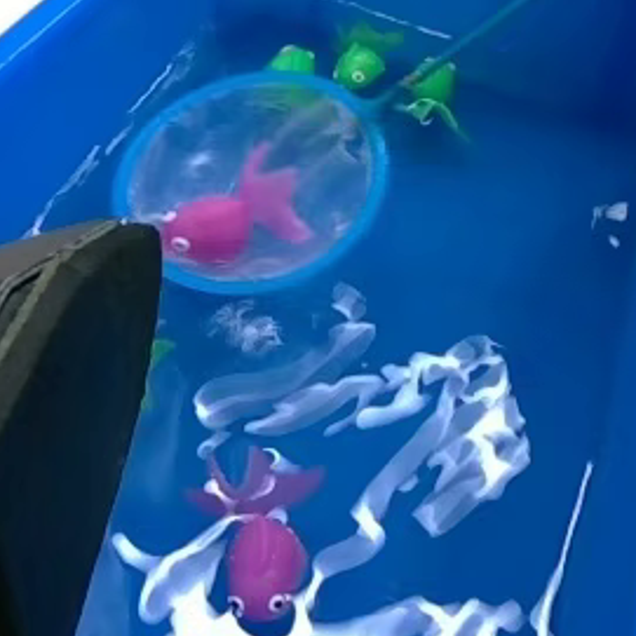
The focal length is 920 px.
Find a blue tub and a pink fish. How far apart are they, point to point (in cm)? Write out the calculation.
Blue tub: pixel (569, 235), depth ~ 29.1 cm
Pink fish: pixel (266, 559), depth ~ 20.4 cm
Offset across the image ~ 10.5 cm
Depth offset = 29.1 - 20.4 = 8.7 cm
Straight-line distance = sqrt(offset across the image**2 + depth offset**2) = sqrt(10.5**2 + 8.7**2) = 13.6 cm
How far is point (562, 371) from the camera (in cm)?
24.9
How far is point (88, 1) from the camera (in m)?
0.242
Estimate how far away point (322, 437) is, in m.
0.226
